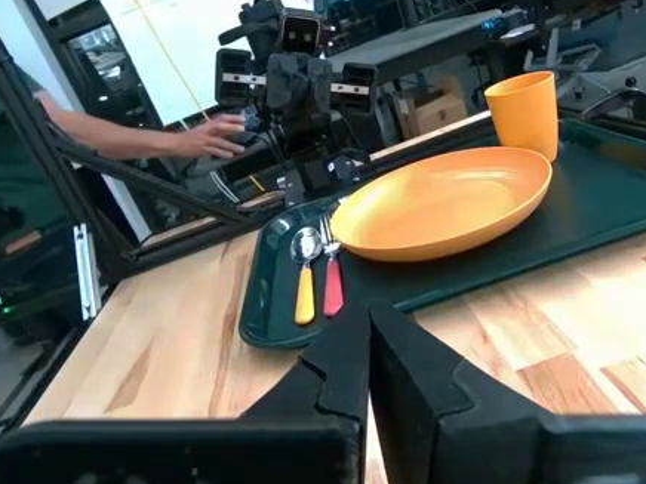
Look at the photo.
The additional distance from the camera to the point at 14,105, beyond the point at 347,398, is 58.8 cm.
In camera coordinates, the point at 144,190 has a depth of 71.7 cm.
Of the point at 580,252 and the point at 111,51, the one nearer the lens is the point at 580,252.
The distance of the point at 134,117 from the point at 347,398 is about 373.4 cm.
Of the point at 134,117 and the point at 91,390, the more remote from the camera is the point at 134,117.
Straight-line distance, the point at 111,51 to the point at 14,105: 300.2 cm.
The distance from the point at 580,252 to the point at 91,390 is 47.9 cm.
